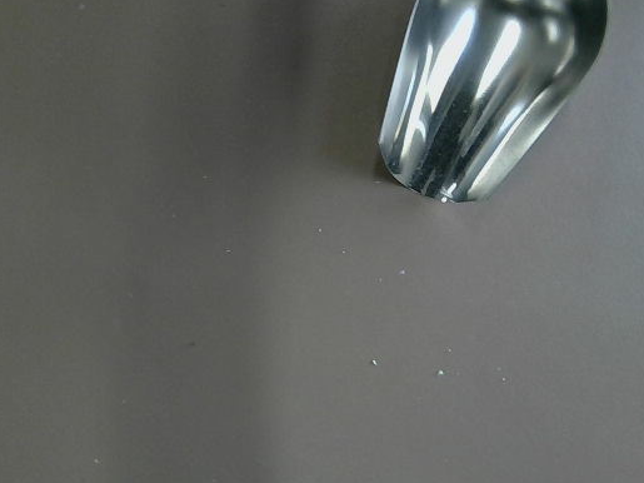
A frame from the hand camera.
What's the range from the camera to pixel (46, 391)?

342 mm

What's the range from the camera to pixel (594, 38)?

287 mm

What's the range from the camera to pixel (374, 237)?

333 mm

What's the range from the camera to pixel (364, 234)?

333 mm

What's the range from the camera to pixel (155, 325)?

339 mm

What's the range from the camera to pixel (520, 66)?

300 mm

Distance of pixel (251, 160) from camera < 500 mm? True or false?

True

